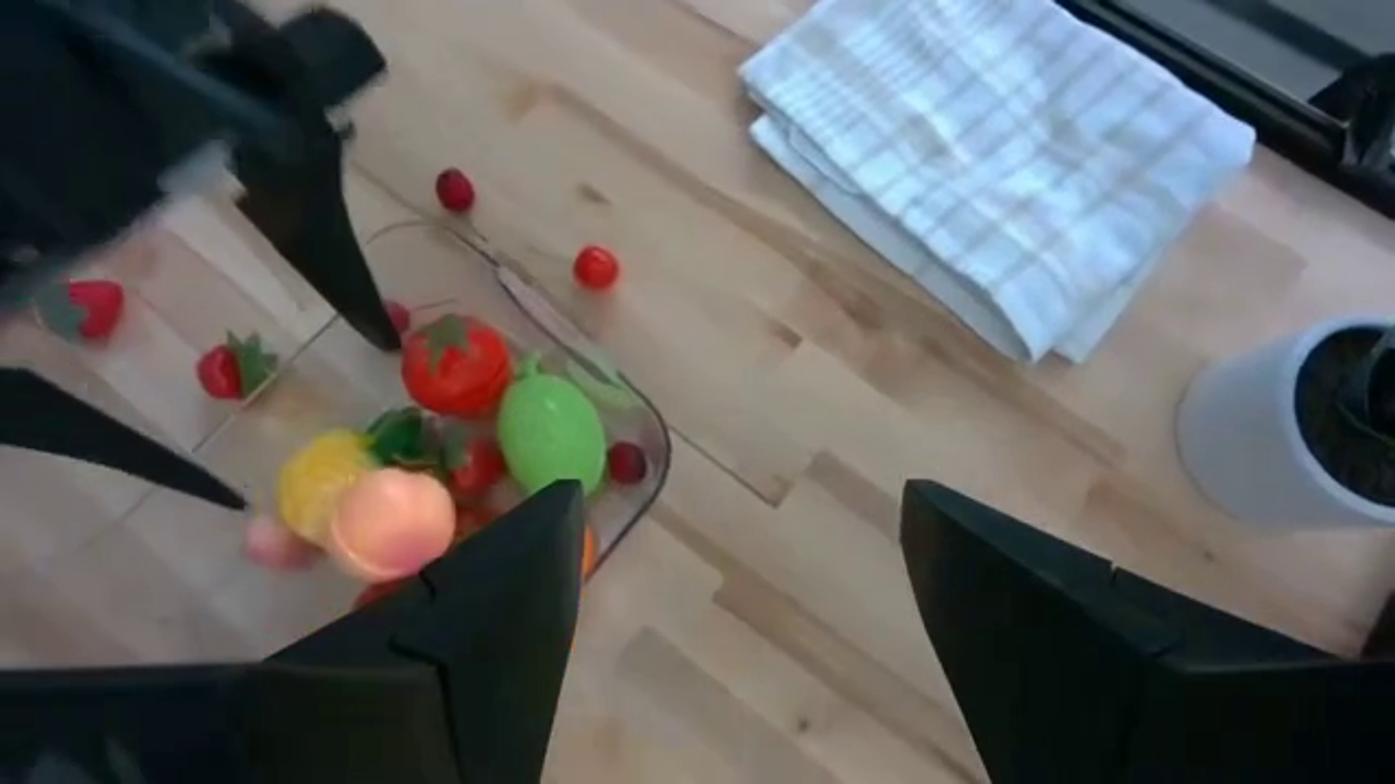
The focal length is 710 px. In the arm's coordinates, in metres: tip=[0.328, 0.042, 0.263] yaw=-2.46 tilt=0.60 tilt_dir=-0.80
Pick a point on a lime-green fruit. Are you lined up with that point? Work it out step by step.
Lime-green fruit: pixel (550, 421)
Where the gripper would land if lowered straight down: (743, 545)
Gap right in the image ≈ -0.093 m
Gap up in the image ≈ 0.059 m
Image right, in the arm's axes = (cos(yaw), sin(yaw)) = (cos(-2.46), sin(-2.46)) = (-0.777, -0.630)
Image up, in the arm's axes = (-sin(yaw), cos(yaw)) = (0.630, -0.777)
Move = gap right × image right + gap up × image up = -0.093 × (-0.777, -0.630) + 0.059 × (0.630, -0.777) = (0.109, 0.013) m
New position = tip + move = (0.328, 0.042) + (0.109, 0.013) = (0.437, 0.055) m
Length of the move = √(0.109² + 0.013²) = 0.110 m
Lined up (within 0.02 m)? 0.110 ≥ 0.02, so no
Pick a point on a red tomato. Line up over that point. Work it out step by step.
Red tomato: pixel (458, 371)
Where the gripper would land if lowered straight down: (743, 545)
Gap right in the image ≈ -0.138 m
Gap up in the image ≈ 0.082 m
Image right, in the arm's axes = (cos(yaw), sin(yaw)) = (cos(-2.46), sin(-2.46)) = (-0.777, -0.630)
Image up, in the arm's axes = (-sin(yaw), cos(yaw)) = (0.630, -0.777)
Move = gap right × image right + gap up × image up = -0.138 × (-0.777, -0.630) + 0.082 × (0.630, -0.777) = (0.159, 0.023) m
New position = tip + move = (0.328, 0.042) + (0.159, 0.023) = (0.487, 0.065) m
Length of the move = √(0.159² + 0.023²) = 0.161 m
Lined up before moving (within 0.02 m)? 0.161 ≥ 0.02, so no
